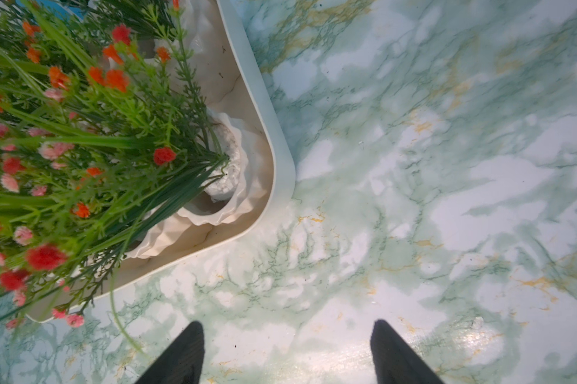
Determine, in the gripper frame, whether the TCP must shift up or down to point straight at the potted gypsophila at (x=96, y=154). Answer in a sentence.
Move the gripper up.

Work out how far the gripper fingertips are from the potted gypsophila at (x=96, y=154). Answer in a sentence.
Distance is 0.128 m.

